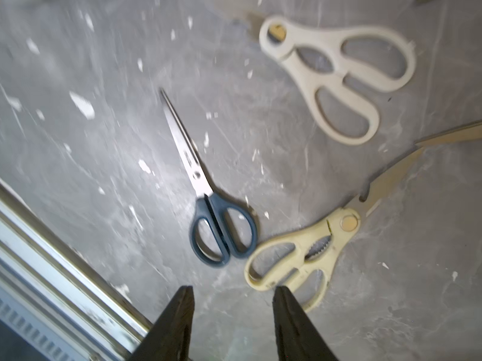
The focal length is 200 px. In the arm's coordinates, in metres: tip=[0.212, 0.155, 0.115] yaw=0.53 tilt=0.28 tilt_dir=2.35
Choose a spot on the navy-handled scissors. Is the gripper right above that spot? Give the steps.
Navy-handled scissors: at (217, 225)
Going straight down, the gripper lands at: (238, 213)
Gap right in the image ≈ -0.021 m
Gap up in the image ≈ -0.013 m
Image right, in the arm's axes = (cos(yaw), sin(yaw)) = (cos(0.53), sin(0.53)) = (0.863, 0.506)
Image up, in the arm's axes = (-sin(yaw), cos(yaw)) = (-0.506, 0.863)
Move = gap right × image right + gap up × image up = -0.021 × (0.863, 0.506) + (-0.013) × (-0.506, 0.863) = (-0.012, -0.022) m
New position = tip + move = (0.212, 0.155) + (-0.012, -0.022) = (0.200, 0.133) m
Length of the move = √((-0.012)² + (-0.022)²) = 0.025 m
Lined up (within 0.02 m)? 0.025 ≥ 0.02, so no
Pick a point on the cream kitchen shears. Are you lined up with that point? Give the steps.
Cream kitchen shears: at (303, 252)
Going straight down, the gripper lands at: (238, 213)
Gap right in the image ≈ 0.065 m
Gap up in the image ≈ -0.035 m
Image right, in the arm's axes = (cos(yaw), sin(yaw)) = (cos(0.53), sin(0.53)) = (0.863, 0.506)
Image up, in the arm's axes = (-sin(yaw), cos(yaw)) = (-0.506, 0.863)
Move = gap right × image right + gap up × image up = 0.065 × (0.863, 0.506) + (-0.035) × (-0.506, 0.863) = (0.074, 0.003) m
New position = tip + move = (0.212, 0.155) + (0.074, 0.003) = (0.286, 0.158) m
Length of the move = √(0.074² + 0.003²) = 0.074 m
Lined up (within 0.02 m)? 0.074 ≥ 0.02, so no
